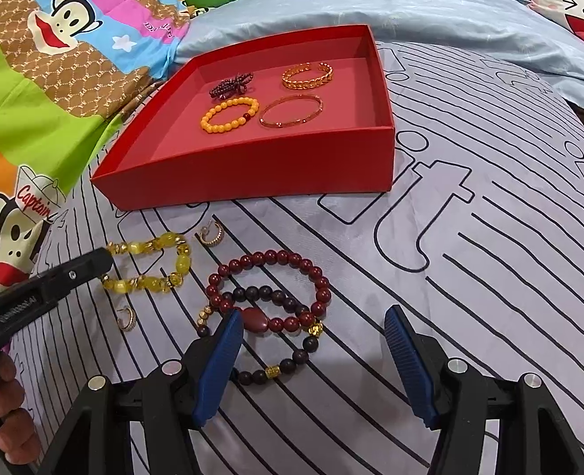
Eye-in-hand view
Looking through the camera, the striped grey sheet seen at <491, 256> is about 0.127 metres away.
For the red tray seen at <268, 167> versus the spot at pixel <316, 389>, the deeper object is the red tray seen at <268, 167>.
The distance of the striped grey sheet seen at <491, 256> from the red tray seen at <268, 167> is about 0.140 metres.
